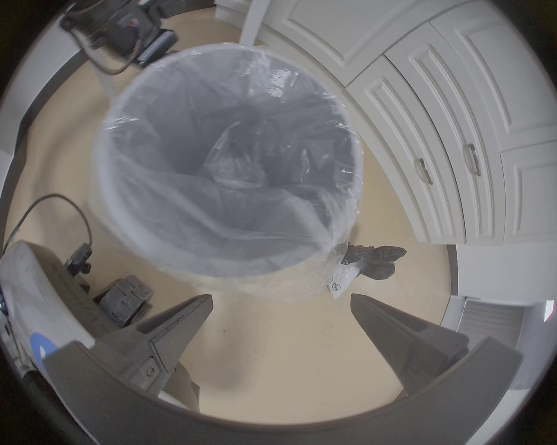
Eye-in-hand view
Q: How far are the surface at x=409, y=287 and the surface at x=305, y=343 from each other?
A: 636 millimeters
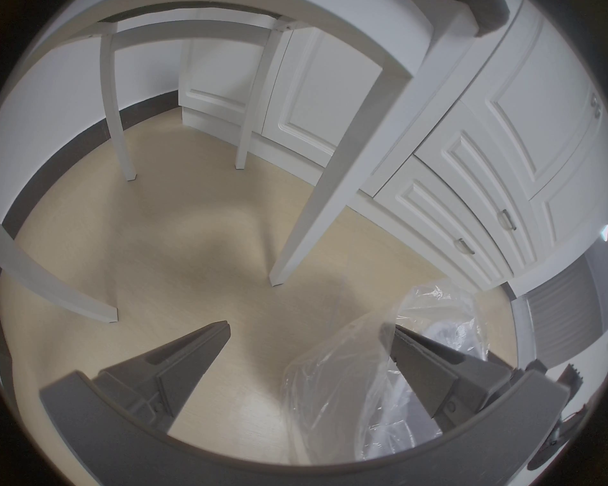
Q: How far are the surface at x=323, y=97 and the surface at x=249, y=265 from each other?
A: 438 millimeters
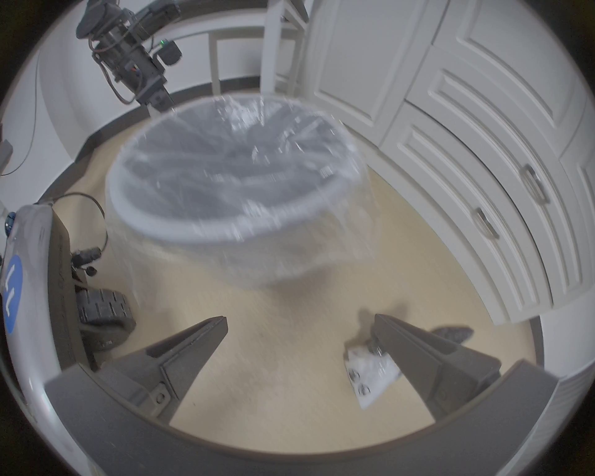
Q: How far are the surface at x=239, y=326 and the surface at x=318, y=127 from each other?
A: 320 millimeters
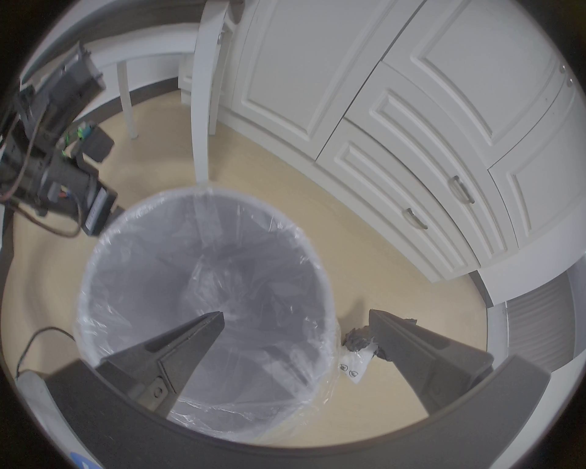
Q: How far are the surface at x=215, y=114 and the surface at x=393, y=213 from each other?
A: 733 millimeters
